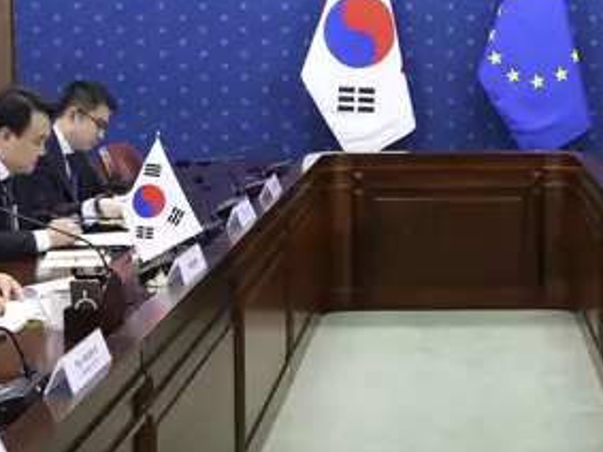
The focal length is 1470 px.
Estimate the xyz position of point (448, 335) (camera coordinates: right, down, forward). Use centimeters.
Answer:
(64, 48, 641)

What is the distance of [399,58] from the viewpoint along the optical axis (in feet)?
25.8

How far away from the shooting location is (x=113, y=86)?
816cm

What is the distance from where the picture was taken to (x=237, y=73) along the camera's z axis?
8102 mm

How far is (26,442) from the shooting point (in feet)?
6.83

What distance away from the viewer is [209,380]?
368 centimetres

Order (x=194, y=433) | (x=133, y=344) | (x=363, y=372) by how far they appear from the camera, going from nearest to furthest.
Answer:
(x=133, y=344), (x=194, y=433), (x=363, y=372)

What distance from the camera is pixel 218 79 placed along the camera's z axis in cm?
811

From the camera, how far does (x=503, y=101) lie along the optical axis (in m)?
7.84

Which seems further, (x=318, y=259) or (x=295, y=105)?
(x=295, y=105)

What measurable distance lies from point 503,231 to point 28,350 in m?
4.33

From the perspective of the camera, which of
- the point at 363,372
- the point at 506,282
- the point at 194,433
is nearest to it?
the point at 194,433

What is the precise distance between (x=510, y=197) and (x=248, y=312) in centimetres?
287

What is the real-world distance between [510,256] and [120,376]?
14.8 ft

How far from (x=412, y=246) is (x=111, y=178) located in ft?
4.67

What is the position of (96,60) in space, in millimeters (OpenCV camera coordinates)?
(-1100, -894, 8137)

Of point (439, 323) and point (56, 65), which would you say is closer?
point (439, 323)

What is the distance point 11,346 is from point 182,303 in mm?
408

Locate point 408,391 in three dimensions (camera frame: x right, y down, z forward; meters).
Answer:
(0.39, 0.61, 5.46)

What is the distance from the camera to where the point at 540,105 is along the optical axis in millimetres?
7828

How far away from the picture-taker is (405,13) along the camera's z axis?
26.2 feet

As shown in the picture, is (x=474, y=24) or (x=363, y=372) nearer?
(x=363, y=372)

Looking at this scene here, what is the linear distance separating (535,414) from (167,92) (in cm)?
369
